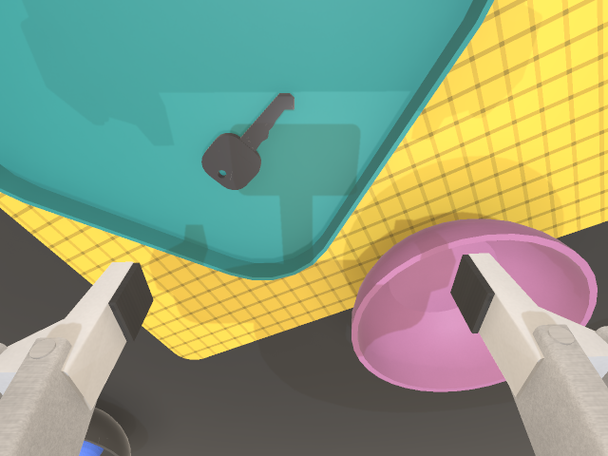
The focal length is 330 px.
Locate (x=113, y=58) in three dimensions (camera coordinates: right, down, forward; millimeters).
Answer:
(-72, -64, 127)

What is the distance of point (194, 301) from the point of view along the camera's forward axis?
206 millimetres

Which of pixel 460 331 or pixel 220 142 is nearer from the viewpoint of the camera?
pixel 220 142

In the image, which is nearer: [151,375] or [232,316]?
[232,316]

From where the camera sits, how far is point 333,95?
0.441ft

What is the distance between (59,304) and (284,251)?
149 millimetres

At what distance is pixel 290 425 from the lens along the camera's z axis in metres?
0.296

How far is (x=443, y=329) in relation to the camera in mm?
204

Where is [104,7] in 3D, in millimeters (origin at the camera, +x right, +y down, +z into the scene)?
(-70, -78, 118)

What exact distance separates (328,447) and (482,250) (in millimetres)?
255

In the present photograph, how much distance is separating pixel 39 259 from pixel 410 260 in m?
0.199

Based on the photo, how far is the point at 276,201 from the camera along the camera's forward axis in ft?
0.533

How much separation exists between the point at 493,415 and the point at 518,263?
0.612 ft

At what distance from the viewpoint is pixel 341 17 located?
11.9 centimetres

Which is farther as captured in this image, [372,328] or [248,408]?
[248,408]

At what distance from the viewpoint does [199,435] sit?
307 mm

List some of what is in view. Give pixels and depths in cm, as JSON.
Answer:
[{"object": "tray", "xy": [197, 78], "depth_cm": 13.1}, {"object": "bowl", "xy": [425, 312], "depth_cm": 20.5}, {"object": "key", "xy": [243, 147], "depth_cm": 14.4}]

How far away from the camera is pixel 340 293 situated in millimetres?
202
